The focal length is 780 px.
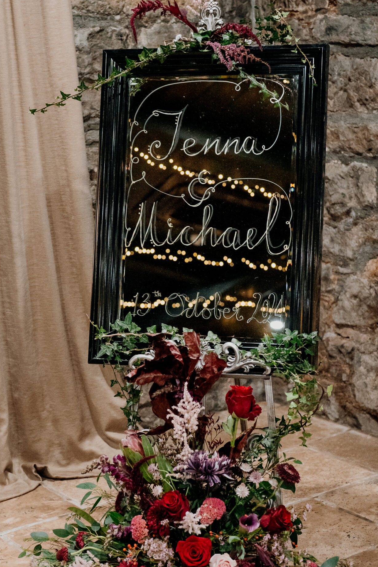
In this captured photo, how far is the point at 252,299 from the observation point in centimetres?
208

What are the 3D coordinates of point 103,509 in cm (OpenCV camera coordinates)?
(-27, 70, 239)

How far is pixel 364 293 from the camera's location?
302cm

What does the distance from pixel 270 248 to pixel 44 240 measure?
3.03 feet

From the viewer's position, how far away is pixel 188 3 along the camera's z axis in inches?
121

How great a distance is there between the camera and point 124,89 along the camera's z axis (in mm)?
2160

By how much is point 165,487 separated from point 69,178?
4.07 ft

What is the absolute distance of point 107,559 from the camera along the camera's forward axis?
1906mm

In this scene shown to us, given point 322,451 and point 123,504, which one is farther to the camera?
point 322,451

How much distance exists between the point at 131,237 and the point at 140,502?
72 centimetres

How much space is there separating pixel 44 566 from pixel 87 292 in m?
1.04

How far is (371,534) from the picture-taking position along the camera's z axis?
2.25 m

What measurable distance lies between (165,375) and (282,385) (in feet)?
5.19

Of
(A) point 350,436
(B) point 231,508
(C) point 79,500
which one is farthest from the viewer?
(A) point 350,436

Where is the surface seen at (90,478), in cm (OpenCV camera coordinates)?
(-34, 68, 267)

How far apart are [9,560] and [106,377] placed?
0.85m

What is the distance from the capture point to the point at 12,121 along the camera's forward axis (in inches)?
102

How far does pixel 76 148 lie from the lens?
8.86 ft

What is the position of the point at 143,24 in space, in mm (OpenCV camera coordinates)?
(-176, -996, 3021)

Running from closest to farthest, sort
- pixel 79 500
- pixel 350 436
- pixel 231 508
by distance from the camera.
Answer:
pixel 231 508
pixel 79 500
pixel 350 436

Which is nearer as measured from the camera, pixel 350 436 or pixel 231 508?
pixel 231 508

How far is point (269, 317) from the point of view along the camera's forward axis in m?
2.06

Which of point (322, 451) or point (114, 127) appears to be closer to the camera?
point (114, 127)
